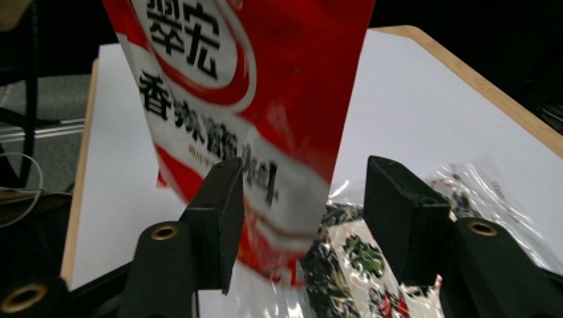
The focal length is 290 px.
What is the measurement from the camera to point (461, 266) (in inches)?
2.43

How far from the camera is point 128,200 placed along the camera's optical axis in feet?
0.853

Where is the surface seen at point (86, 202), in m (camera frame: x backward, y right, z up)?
(-0.256, -0.174, -0.039)

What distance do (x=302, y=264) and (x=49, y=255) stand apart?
0.877ft

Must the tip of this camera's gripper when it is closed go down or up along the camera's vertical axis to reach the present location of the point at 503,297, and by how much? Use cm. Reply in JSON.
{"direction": "down", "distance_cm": 1.7}

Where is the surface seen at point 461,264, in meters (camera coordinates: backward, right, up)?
(-0.062, 0.039, -0.023)

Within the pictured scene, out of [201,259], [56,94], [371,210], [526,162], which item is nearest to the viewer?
[201,259]

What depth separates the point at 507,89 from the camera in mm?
1362

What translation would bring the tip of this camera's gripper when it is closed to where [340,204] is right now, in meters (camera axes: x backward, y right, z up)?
(-0.139, 0.043, -0.033)

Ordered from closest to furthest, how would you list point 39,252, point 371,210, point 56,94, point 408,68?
point 371,210
point 39,252
point 408,68
point 56,94

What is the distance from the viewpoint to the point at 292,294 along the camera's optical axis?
0.691 ft

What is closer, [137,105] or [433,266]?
[433,266]

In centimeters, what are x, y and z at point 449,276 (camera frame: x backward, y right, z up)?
(-6.9, 4.1, -2.8)

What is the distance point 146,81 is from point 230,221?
117 mm

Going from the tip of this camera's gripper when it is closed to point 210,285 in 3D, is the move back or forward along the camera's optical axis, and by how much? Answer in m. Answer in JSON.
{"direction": "back", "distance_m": 0.039}

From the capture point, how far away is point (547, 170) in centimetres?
32.0

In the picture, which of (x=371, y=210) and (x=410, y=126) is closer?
(x=371, y=210)

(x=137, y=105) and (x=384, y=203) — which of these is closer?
(x=384, y=203)

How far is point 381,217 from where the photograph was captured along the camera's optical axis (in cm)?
8.7

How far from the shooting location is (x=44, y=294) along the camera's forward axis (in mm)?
52

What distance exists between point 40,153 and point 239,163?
1.370m

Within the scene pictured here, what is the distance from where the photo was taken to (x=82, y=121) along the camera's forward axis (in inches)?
48.83

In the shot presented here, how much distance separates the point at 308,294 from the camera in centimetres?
20.6

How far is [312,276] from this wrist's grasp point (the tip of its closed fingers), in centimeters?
13.0

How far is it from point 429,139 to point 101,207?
0.352m

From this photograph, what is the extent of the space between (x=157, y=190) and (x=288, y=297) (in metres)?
0.152

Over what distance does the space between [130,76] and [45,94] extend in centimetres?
131.7
